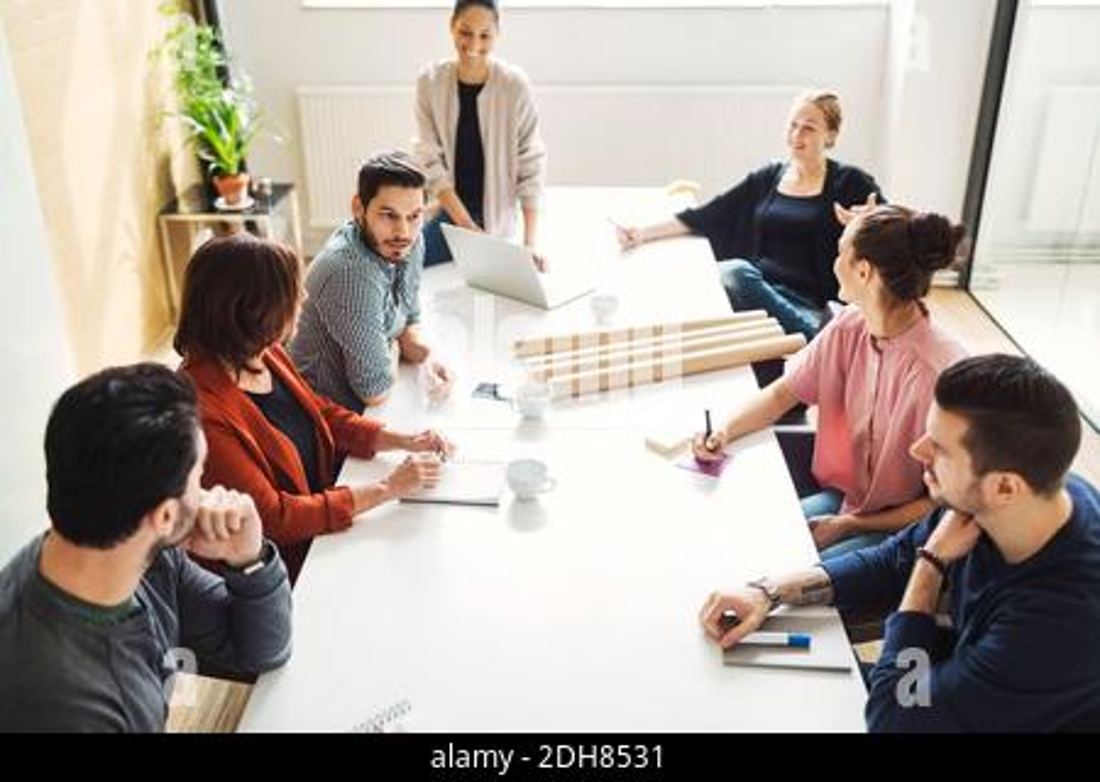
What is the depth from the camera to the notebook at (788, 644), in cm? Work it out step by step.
Edge pixels: (721, 654), (855, 662)
Physical span across the view ≈ 20.2 cm
Apparent span = √((855 − 721)² + (662 − 654)²) = 134 px
Focal length ≈ 990 px
Distance = focal length × physical span / apparent span = 990 × 20.2 / 134 = 149.2 cm
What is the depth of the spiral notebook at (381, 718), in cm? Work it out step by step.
Edge pixels: (350, 732), (411, 703)
Physical span across the view ≈ 9.3 cm
Apparent span = √((411 − 350)² + (732 − 703)²) = 68 px
Distance = focal length × physical span / apparent span = 990 × 9.3 / 68 = 135.4 cm
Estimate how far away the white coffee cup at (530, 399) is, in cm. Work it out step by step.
Edge pixels: (532, 383), (532, 419)
Physical span across the view ≈ 7.7 cm
Apparent span = 419 − 383 = 36 px
Distance = focal length × physical span / apparent span = 990 × 7.7 / 36 = 211.8 cm
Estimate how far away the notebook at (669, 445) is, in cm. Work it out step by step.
Edge pixels: (644, 444), (691, 445)
Physical span across the view ≈ 9.7 cm
Apparent span = √((691 − 644)² + (445 − 444)²) = 47 px
Distance = focal length × physical span / apparent span = 990 × 9.7 / 47 = 204.3 cm
